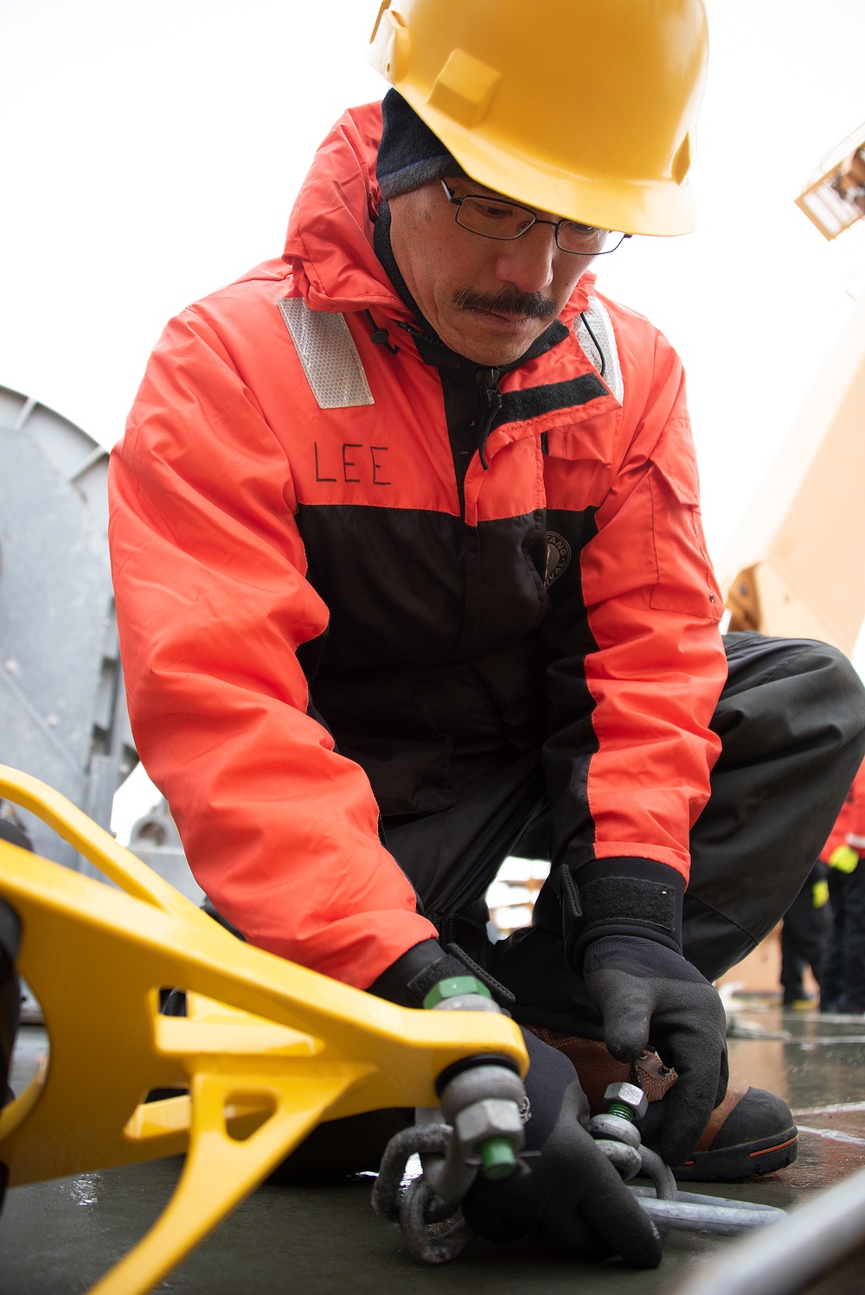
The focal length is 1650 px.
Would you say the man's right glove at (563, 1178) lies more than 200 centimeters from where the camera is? no
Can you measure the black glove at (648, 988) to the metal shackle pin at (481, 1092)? around 27 centimeters
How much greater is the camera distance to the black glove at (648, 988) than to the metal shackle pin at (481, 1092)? around 24 centimeters
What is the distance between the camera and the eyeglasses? around 122 centimeters
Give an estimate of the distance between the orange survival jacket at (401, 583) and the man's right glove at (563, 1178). around 52 centimeters
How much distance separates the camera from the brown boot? around 118 centimeters
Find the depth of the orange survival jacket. around 130 centimeters
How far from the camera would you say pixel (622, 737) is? around 130 centimeters
